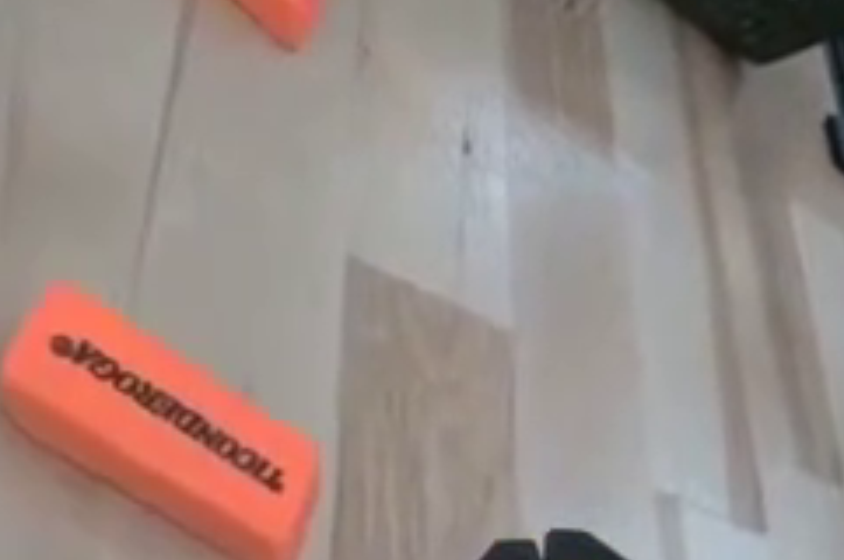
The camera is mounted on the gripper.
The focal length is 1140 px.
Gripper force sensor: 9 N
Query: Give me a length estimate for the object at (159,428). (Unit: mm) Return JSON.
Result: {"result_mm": 54}
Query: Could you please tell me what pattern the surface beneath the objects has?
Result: Wood-grain planks in mixed tones
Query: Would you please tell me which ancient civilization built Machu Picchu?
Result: Machu Picchu was built by the Inca civilization.
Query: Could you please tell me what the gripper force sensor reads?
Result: The gripper force sensor reads 9 N.
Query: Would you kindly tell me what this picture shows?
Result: It shows a wood-patterned surface seen from above, with an orange block at the lower left and part of another orange object at the top.
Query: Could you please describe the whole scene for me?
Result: A bright orange block with dark lettering lies on a wood-patterned surface made up of pale and tan planks, and part of another orange object shows at the top edge. Dark objects are partly visible in the upper right corner, and the dark tips of what looks like a gripper appear at the bottom edge.
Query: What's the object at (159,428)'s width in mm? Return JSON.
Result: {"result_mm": 23}
